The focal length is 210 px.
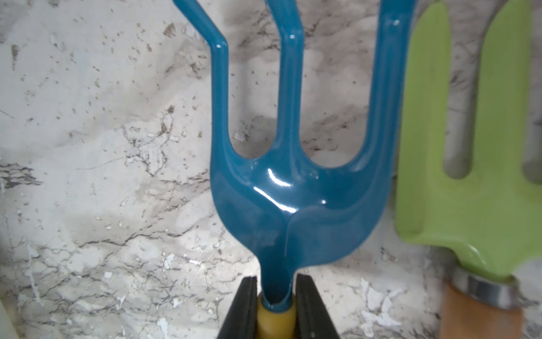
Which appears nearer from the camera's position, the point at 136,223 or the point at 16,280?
the point at 136,223

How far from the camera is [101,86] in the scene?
0.382ft

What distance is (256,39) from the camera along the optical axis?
0.10 m

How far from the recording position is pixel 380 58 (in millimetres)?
89

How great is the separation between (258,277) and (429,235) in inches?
3.23

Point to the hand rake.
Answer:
[294,194]

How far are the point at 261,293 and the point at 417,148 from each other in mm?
82

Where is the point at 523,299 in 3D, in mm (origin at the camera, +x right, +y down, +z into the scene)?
(110, 53, 94)

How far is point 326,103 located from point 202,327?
0.454 ft

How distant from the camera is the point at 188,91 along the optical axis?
10.8 cm

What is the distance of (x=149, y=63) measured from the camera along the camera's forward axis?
0.11 meters

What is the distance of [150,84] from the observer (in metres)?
0.11

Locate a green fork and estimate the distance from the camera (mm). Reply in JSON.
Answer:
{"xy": [492, 194], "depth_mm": 81}

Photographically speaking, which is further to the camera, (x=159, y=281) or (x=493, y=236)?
(x=159, y=281)

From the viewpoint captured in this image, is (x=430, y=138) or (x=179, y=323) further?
(x=179, y=323)

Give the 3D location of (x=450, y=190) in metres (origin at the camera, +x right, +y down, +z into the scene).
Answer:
(0.070, 0.007, 0.083)

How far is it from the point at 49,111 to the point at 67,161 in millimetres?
29

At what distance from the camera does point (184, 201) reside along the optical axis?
0.386 feet

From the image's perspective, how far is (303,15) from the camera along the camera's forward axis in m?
0.09
